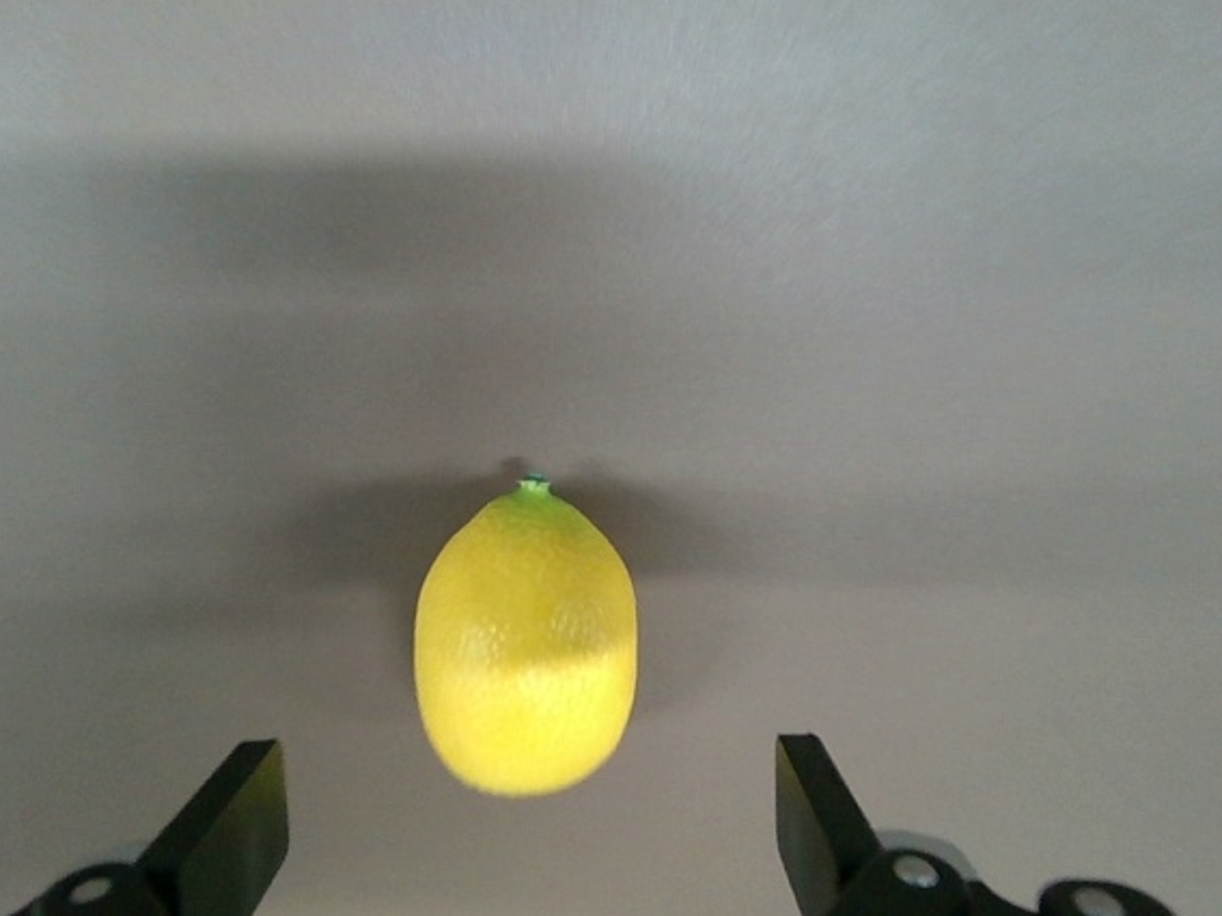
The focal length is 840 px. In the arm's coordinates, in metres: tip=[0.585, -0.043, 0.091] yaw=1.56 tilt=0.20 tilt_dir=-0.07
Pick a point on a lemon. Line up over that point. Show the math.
Lemon: pixel (526, 634)
Where the gripper would land: (542, 636)
Gap right in the picture: about -0.004 m
Gap up in the picture: about 0.000 m
Picture right, in the arm's axes = (cos(yaw), sin(yaw)) = (cos(1.56), sin(1.56)) = (0.011, 1.000)
Picture up, in the arm's axes = (-sin(yaw), cos(yaw)) = (-1.000, 0.011)
Move = gap right * picture right + gap up * picture up = -0.004 * (0.011, 1.000) + 0.000 * (-1.000, 0.011) = (0.000, -0.004) m
New position = tip + move = (0.585, -0.043) + (0.000, -0.004) = (0.585, -0.047) m
Distance to move = sqrt(0.000^2 + (-0.004)^2) = 0.004 m
Already lined up (within 0.02 m)? 0.004 < 0.02, so yes
